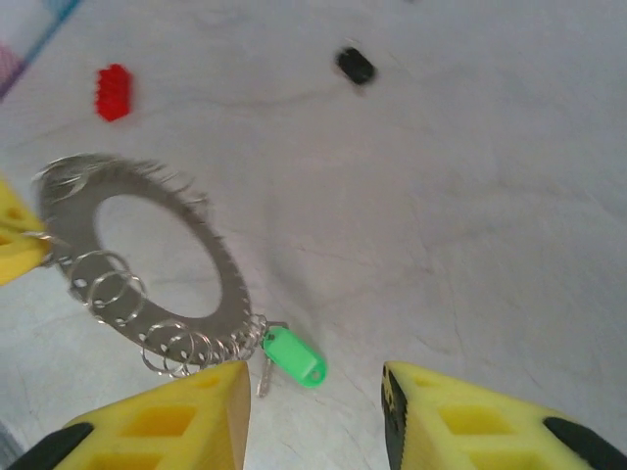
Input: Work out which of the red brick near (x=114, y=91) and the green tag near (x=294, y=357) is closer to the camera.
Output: The green tag.
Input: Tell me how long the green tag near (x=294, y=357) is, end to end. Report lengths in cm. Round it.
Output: About 5cm.
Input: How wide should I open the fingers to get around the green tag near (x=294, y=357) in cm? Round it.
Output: About 2cm.
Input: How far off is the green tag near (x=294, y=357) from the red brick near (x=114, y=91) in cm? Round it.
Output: About 36cm.
